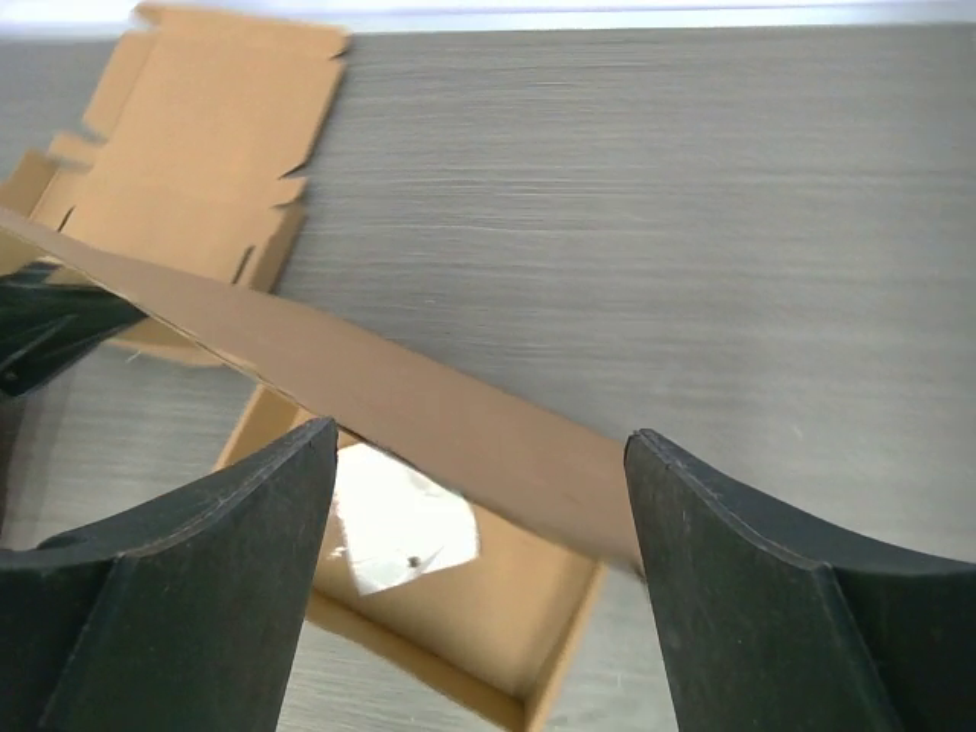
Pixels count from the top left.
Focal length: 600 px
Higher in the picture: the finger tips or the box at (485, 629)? The finger tips.
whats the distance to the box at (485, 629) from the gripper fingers 30.7cm.
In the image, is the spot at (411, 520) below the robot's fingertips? Yes.
